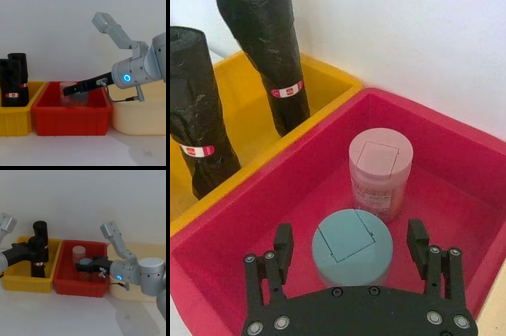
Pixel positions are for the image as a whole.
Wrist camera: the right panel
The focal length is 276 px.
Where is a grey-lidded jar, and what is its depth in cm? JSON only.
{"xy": [352, 252], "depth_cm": 16.1}
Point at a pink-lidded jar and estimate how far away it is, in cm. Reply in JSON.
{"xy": [380, 169], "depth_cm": 20.1}
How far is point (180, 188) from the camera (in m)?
0.301
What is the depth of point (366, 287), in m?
0.113
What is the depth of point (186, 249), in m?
0.191
